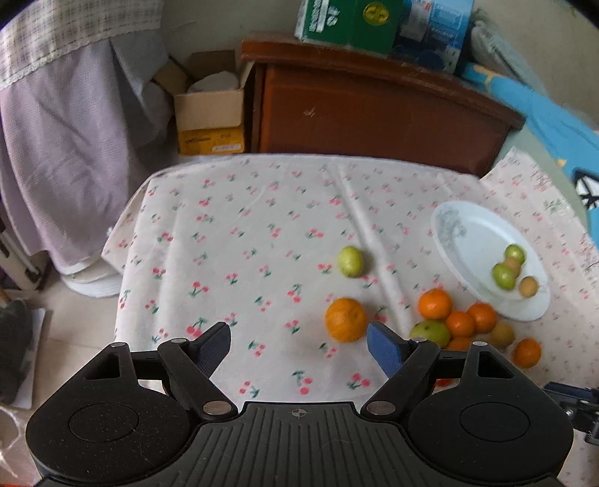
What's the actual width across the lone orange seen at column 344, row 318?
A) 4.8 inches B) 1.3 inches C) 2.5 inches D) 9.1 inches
B
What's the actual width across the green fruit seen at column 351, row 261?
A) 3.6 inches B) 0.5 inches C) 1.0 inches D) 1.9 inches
C
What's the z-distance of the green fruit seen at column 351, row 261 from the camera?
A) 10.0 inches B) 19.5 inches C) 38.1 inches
A
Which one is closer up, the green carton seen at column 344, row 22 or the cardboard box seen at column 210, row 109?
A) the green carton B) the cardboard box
A
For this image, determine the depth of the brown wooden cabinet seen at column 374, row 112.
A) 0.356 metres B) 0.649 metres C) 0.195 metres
A
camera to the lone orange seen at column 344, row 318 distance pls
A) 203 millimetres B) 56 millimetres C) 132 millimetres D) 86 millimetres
A
